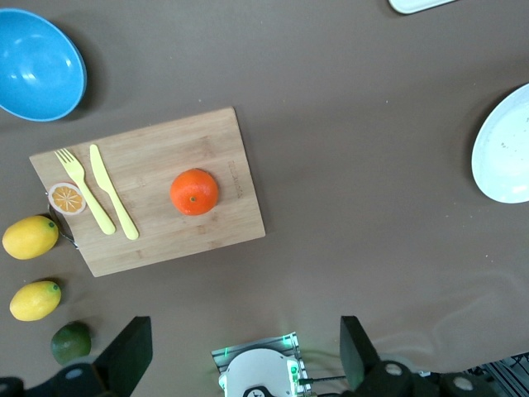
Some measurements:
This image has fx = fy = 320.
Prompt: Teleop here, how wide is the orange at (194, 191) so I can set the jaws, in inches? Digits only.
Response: 3.0

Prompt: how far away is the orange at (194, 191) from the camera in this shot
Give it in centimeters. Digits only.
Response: 49.2

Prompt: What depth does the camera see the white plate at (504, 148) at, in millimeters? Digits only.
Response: 587

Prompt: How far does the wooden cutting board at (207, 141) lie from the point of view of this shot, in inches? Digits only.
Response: 20.4

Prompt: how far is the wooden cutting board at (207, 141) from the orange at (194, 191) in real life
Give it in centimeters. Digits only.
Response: 8.7

